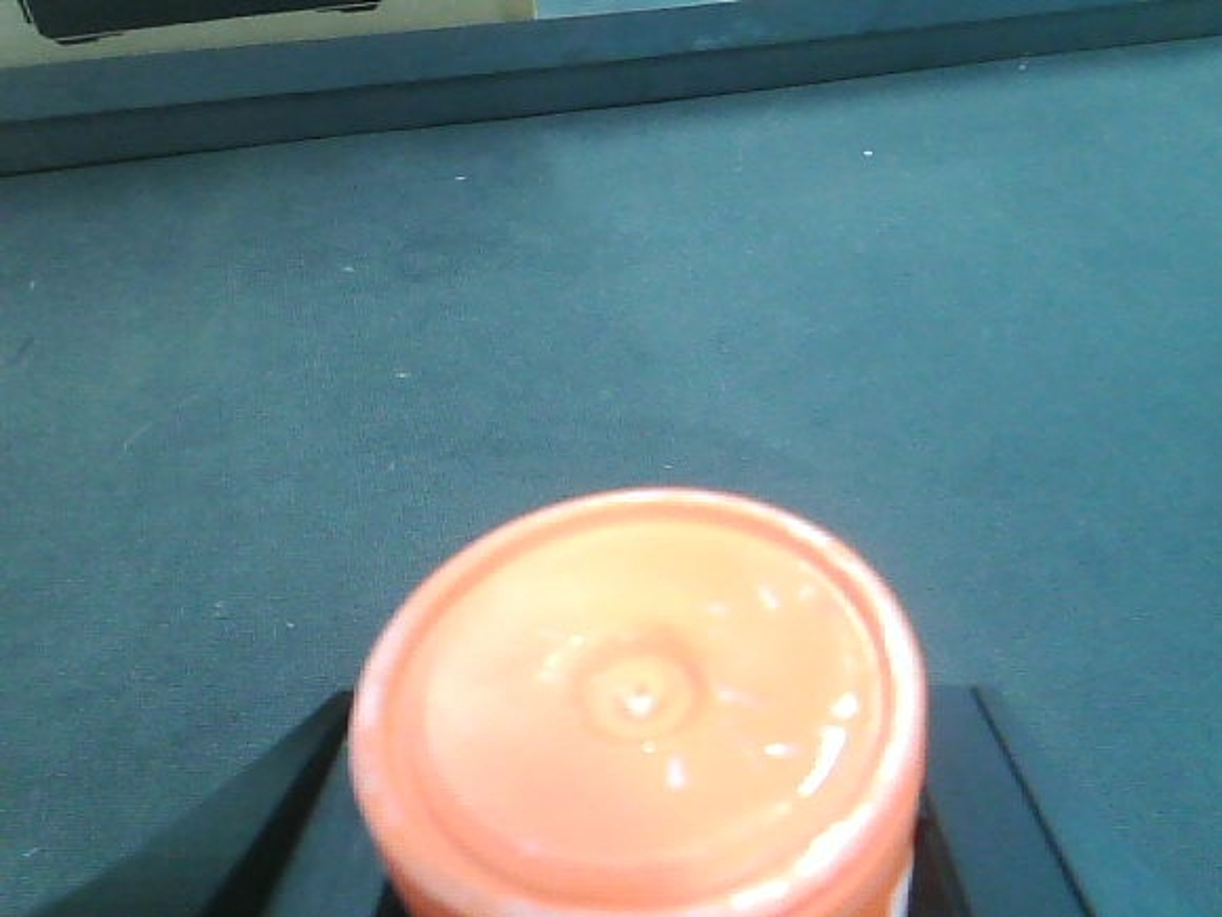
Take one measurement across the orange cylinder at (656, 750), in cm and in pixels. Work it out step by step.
Real span: about 4.6 cm
Edges: (352, 750), (923, 750)
Apparent span = 923 - 352 = 571 px
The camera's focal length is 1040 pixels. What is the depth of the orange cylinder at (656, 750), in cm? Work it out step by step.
Distance = focal length * real span / apparent span = 1040 * 4.6 / 571 = 8.4 cm
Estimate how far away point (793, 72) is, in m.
0.899
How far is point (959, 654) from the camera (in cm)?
50.6
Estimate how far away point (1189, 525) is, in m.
0.570
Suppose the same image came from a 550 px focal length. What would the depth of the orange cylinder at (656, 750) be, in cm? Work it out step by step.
Distance = focal length * real span / apparent span = 550 * 4.6 / 571 = 4.4 cm
